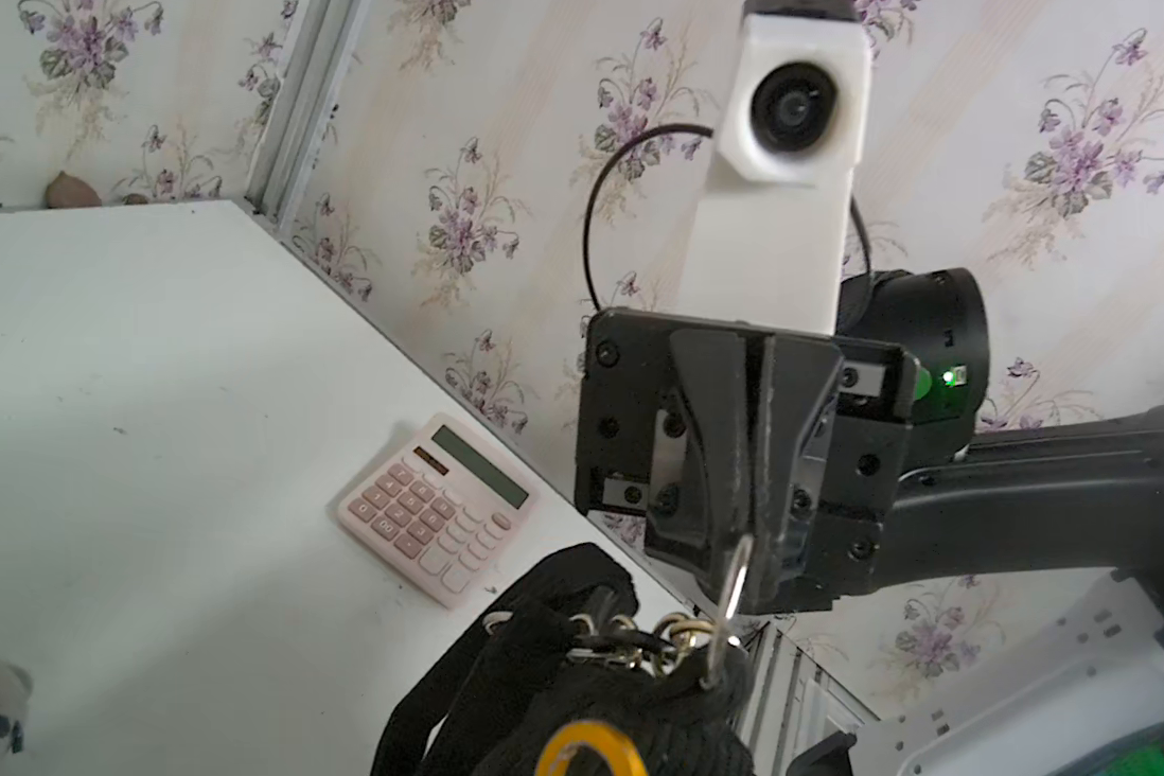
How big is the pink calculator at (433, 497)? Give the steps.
Actual size ≈ 11.6 cm
Endpoints: (387, 460), (501, 552)
Size in pixels = √((501 − 387)² + (552 − 460)²) = 146 px
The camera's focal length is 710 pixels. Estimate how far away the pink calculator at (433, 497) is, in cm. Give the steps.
Depth = focal length × actual size / size in pixels = 710 × 11.6 / 146 = 56.4 cm
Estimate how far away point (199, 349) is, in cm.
57.5
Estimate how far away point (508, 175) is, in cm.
74.1
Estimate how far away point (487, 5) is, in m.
0.69
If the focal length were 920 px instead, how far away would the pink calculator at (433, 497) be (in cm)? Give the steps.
Depth = focal length × actual size / size in pixels = 920 × 11.6 / 146 = 73.1 cm
